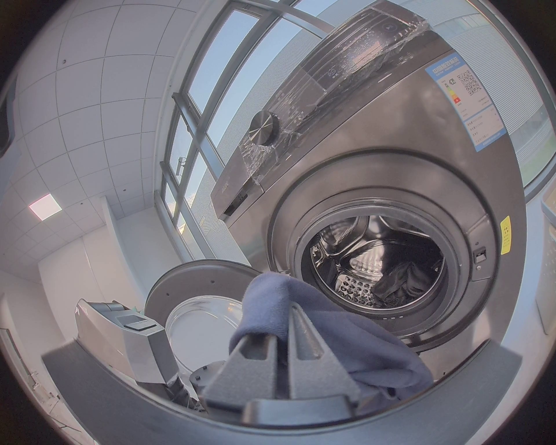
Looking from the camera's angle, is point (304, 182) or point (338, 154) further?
point (304, 182)

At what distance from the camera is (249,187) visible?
0.304m

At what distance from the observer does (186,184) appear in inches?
82.64

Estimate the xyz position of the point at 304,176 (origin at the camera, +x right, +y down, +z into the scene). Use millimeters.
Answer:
(40, -73, 231)

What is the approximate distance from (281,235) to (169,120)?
2662 mm

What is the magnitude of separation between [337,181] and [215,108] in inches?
66.75

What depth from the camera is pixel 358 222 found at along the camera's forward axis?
0.472 metres

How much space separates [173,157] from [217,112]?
4.616 feet

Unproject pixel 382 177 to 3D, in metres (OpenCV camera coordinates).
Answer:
(0.135, -0.059, 0.168)

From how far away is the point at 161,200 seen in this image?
293.7 cm

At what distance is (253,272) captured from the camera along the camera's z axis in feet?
1.155

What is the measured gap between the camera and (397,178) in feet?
0.515

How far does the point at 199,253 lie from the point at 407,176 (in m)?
3.022

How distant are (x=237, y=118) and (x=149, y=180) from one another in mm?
2569

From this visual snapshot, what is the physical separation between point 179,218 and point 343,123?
3.317 m

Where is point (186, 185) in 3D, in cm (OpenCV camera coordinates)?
(-147.6, -58.9, 212.2)

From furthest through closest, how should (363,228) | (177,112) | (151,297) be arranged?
(177,112), (363,228), (151,297)

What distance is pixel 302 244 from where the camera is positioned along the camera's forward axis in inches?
11.25

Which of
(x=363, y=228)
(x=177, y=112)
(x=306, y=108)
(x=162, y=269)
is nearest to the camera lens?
(x=306, y=108)

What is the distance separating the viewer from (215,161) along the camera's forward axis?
1433mm

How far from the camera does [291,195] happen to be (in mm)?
263

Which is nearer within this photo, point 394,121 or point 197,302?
point 394,121
